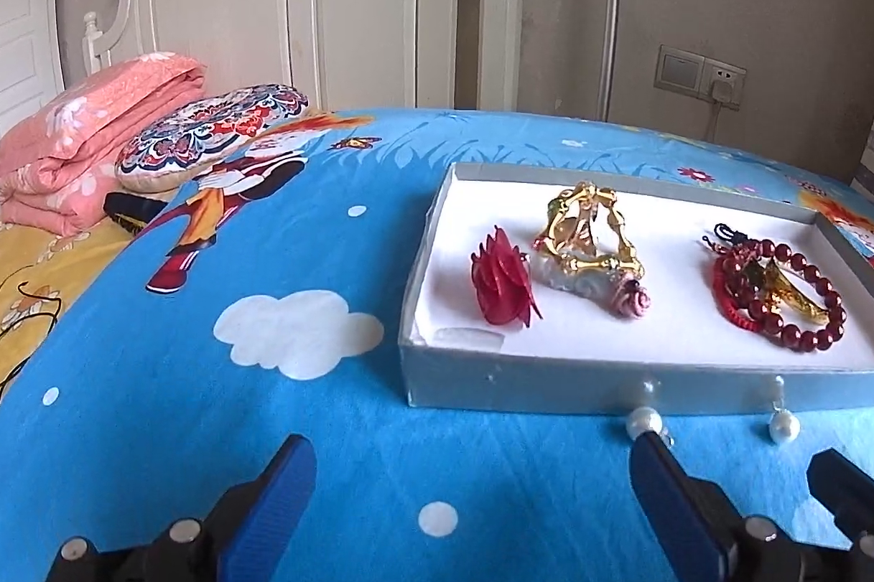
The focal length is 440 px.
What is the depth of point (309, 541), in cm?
12.5
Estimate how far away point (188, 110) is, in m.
0.65
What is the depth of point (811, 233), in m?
0.27
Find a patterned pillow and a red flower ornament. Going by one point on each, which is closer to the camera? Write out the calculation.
Patterned pillow: at (201, 133), depth ≈ 54.2 cm
Red flower ornament: at (500, 275), depth ≈ 17.8 cm
Comparison: 17.8 < 54.2
Closer to the camera: red flower ornament
